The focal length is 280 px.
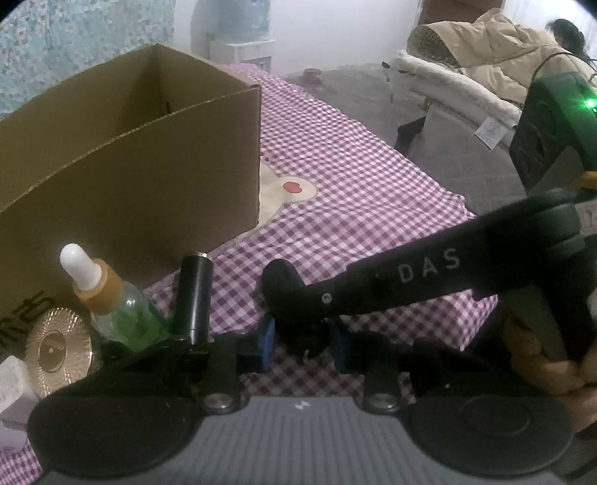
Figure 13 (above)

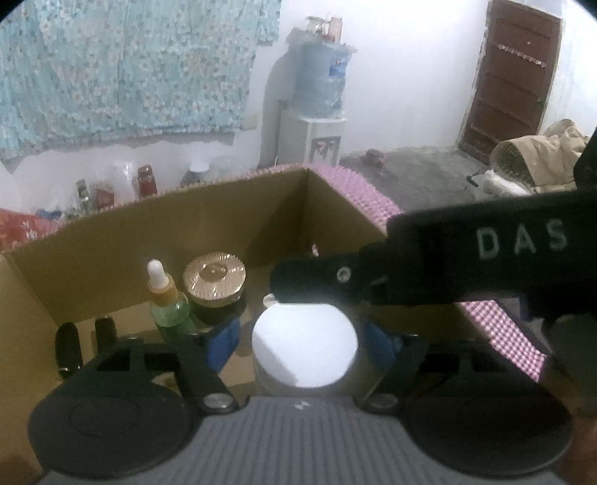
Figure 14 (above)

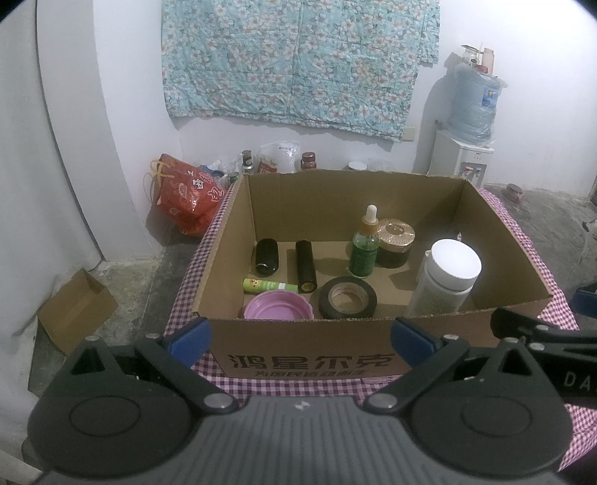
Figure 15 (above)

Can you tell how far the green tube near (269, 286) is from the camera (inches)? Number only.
13.3

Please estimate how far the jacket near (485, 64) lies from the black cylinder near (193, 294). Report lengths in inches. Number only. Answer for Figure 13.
29.1

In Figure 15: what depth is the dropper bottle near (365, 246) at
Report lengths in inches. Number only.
13.3

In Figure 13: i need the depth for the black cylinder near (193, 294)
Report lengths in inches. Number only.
6.0

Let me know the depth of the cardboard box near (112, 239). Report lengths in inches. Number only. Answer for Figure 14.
7.9

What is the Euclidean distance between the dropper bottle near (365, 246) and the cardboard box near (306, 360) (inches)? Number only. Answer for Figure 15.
6.5

